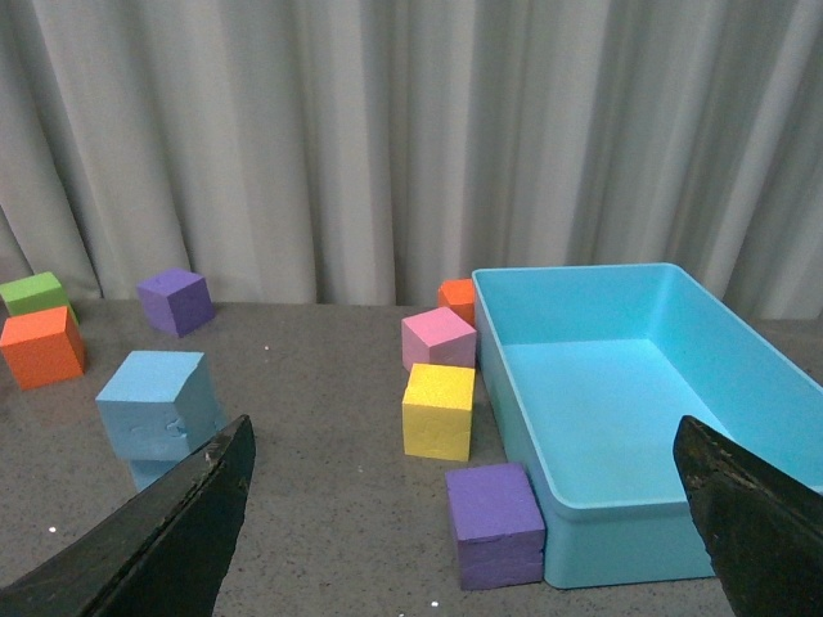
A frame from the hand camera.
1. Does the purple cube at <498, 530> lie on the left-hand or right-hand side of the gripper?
right
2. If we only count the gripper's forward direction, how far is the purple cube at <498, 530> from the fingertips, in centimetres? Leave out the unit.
14
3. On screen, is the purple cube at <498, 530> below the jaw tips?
yes
